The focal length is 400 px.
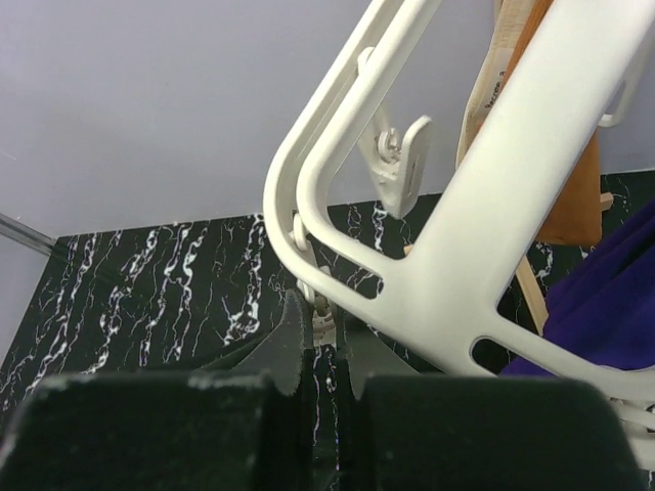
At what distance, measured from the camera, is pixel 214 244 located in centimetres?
71.5

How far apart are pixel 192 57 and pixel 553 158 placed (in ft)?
1.391

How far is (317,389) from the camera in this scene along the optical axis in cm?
53.6

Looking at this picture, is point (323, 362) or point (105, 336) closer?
point (323, 362)

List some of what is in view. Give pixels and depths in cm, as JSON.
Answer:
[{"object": "clip", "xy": [319, 311], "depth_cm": 13.0}]

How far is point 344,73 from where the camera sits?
0.131 metres

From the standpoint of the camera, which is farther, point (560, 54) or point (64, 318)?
point (64, 318)

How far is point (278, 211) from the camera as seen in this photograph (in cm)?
12.5

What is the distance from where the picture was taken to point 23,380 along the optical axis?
0.716 metres

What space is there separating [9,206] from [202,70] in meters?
0.580

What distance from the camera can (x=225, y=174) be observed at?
0.613 metres

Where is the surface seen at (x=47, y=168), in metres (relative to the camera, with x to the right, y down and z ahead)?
(-0.452, -0.130, 0.630)

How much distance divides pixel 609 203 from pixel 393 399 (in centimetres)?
59.9

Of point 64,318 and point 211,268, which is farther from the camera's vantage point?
point 64,318

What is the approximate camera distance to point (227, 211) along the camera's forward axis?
0.715 metres

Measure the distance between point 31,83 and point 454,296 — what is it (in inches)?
22.66

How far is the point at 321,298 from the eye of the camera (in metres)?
0.129

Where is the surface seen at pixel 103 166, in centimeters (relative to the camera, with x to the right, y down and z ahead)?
(-35.3, -13.0, 61.5)
